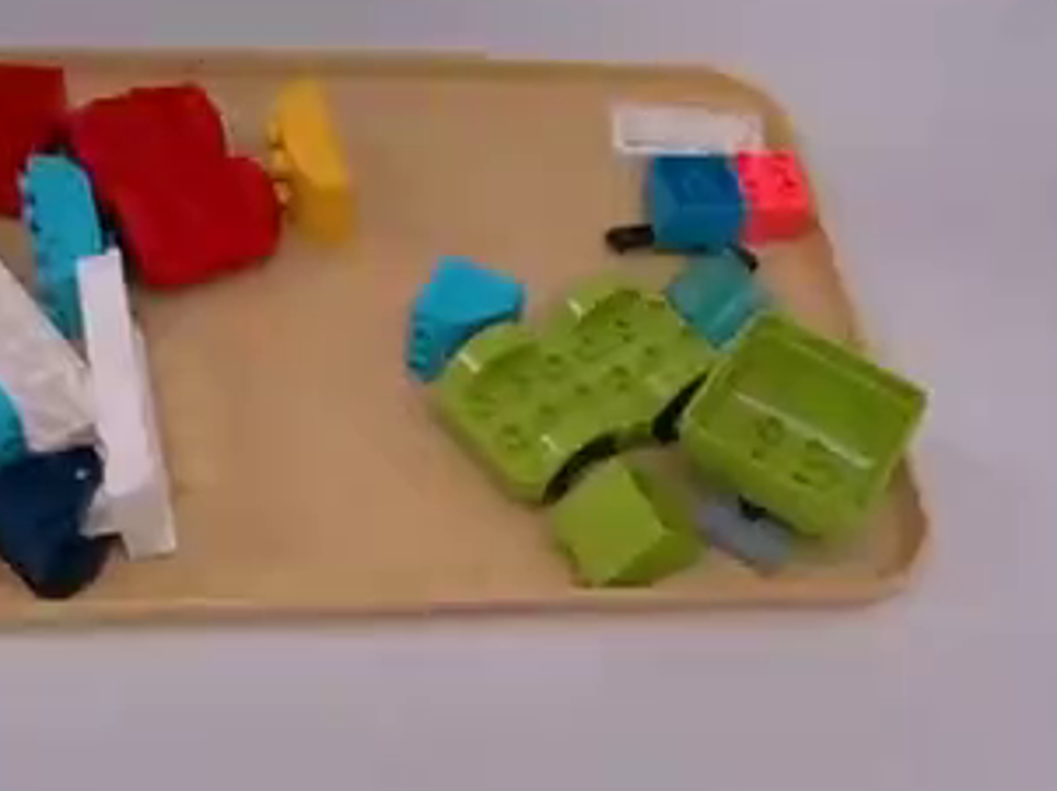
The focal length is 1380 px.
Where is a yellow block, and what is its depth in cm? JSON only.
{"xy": [302, 134], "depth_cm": 51.3}
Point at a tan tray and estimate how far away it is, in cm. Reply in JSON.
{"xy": [327, 502], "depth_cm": 45.4}
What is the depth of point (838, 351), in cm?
45.5
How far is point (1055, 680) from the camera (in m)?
0.445
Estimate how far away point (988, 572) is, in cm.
46.9
